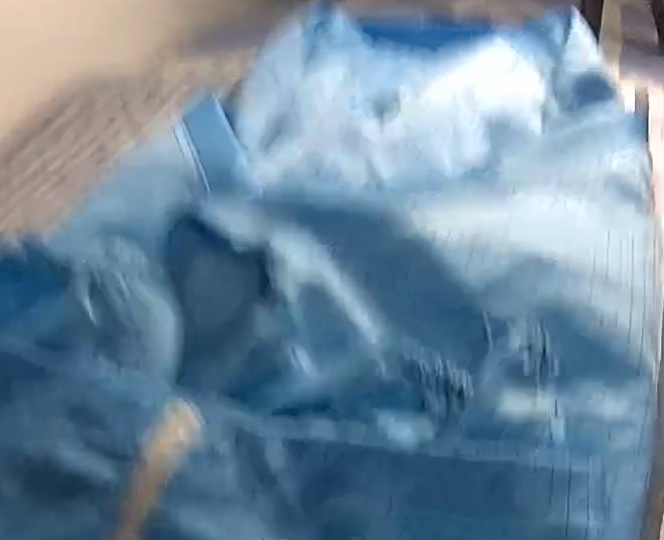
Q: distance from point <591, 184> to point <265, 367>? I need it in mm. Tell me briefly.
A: Somewhere around 177 millimeters.
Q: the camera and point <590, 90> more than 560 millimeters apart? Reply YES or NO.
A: NO
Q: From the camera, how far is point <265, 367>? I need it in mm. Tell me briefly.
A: Maybe 195 millimeters.
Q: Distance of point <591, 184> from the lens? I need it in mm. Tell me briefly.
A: It's 270 millimeters away.
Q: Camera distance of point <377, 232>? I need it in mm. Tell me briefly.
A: 225 millimeters or so.
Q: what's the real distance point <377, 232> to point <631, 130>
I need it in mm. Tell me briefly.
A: I'd say 171 millimeters.
